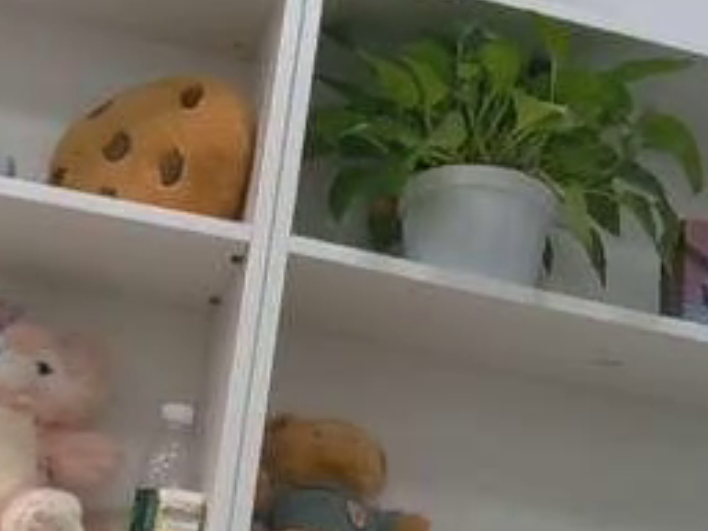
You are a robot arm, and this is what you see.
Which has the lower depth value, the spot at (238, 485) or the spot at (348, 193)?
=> the spot at (238, 485)
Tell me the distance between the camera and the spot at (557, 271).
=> 140.4 centimetres
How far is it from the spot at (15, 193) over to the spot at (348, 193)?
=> 38.1 centimetres
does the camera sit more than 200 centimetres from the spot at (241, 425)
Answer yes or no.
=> no
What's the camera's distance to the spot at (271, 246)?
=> 107.0 centimetres
